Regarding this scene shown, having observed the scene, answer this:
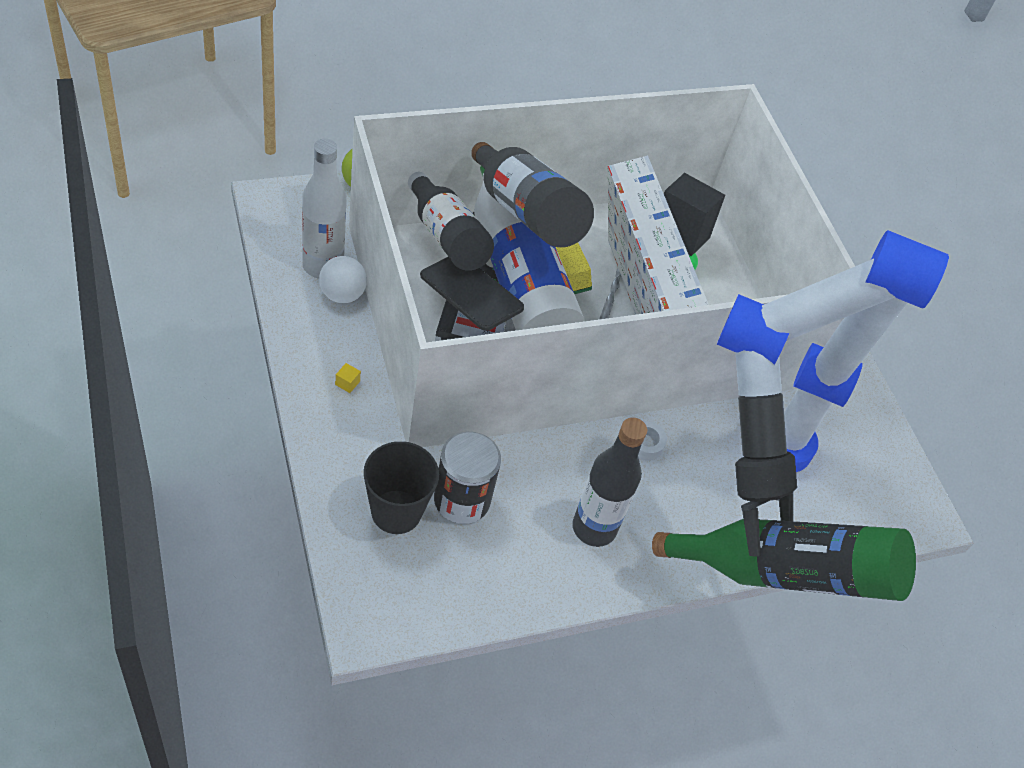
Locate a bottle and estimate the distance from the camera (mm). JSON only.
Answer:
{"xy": [323, 211], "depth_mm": 1630}

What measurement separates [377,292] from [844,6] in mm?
2664

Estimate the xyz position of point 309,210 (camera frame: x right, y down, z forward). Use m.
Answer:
(-0.275, -0.235, 1.636)

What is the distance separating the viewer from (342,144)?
3104 mm

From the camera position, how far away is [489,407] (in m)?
1.56

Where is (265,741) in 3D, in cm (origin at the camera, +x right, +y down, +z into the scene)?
(-44.7, 64.9, 218.9)

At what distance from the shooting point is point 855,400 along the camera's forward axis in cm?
175.0

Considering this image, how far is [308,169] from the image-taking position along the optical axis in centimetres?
303.6

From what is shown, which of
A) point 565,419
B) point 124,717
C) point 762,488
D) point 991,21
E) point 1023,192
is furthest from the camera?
point 991,21

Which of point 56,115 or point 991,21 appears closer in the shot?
point 56,115

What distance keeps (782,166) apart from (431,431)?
63.7 centimetres

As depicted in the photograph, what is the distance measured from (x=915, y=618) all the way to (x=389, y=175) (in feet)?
4.98

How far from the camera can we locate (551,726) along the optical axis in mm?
2281

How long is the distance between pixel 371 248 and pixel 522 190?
0.27m

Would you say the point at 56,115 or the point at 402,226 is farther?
the point at 56,115

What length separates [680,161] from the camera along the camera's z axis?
1.88 metres

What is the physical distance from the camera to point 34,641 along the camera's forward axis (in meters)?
2.24

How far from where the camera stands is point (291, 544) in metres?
2.42
